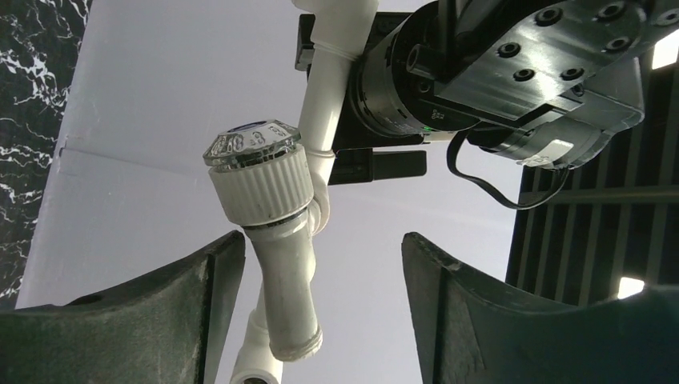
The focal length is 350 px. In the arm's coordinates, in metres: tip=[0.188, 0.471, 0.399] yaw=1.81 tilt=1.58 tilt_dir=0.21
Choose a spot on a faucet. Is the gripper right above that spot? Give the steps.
Faucet: pixel (277, 232)
Where the gripper would land: (305, 234)
Offset right in the image ≈ 0.010 m (measured in the arm's xy plane; from this camera angle, the point appears left of the landing spot)
Offset up in the image ≈ 0.007 m
Image right, in the arm's axes = (cos(yaw), sin(yaw)) = (cos(1.81), sin(1.81)) = (-0.237, 0.972)
Image up, in the arm's axes = (-sin(yaw), cos(yaw)) = (-0.972, -0.237)
Move = offset right * image right + offset up * image up = 0.010 * (-0.237, 0.972) + 0.007 * (-0.972, -0.237) = (-0.009, 0.008) m
New position = tip + move = (0.188, 0.471) + (-0.009, 0.008) = (0.179, 0.479) m
Distance to move = sqrt((-0.009)^2 + 0.008^2) = 0.012 m
Lined up (within 0.02 m)? 0.012 < 0.02, so yes
